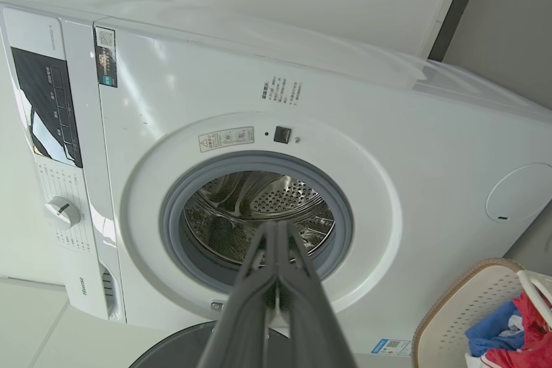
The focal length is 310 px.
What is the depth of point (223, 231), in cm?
90.1
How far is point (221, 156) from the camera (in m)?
0.464
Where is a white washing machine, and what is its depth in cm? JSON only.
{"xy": [217, 120], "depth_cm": 42.2}
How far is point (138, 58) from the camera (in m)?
0.362
